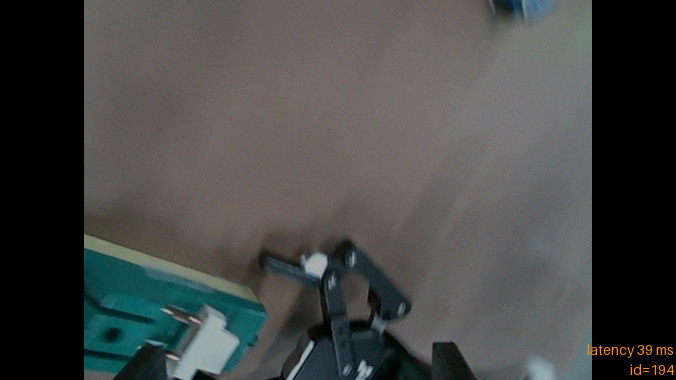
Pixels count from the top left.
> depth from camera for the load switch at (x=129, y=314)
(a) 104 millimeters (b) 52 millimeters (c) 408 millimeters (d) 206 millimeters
d
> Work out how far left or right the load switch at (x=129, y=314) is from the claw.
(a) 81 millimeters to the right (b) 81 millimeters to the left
b
